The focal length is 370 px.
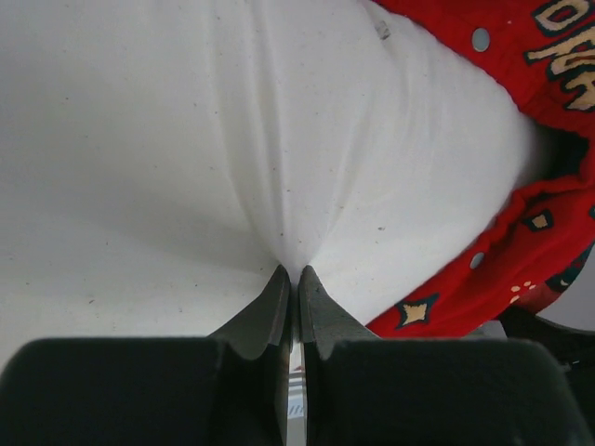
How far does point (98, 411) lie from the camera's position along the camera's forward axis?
0.030 meters

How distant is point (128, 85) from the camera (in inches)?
5.98

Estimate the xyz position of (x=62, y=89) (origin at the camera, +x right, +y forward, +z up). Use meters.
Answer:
(-0.093, 0.142, 0.055)

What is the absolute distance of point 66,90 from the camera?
0.468 ft

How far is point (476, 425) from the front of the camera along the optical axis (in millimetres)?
29

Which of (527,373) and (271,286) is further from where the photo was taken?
(271,286)

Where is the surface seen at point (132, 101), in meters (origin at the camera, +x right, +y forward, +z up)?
(-0.071, 0.154, 0.054)

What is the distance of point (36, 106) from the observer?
140 millimetres

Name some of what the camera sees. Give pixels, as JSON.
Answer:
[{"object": "pillowcase", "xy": [483, 279]}, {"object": "pillow", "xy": [214, 130]}]

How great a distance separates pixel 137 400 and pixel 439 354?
0.089 feet

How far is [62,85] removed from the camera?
142mm

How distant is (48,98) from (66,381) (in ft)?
0.488

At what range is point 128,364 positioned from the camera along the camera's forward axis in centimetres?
3.3

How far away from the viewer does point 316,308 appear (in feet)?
0.316

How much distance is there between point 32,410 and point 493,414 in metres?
0.038

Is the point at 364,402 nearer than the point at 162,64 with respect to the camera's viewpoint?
Yes
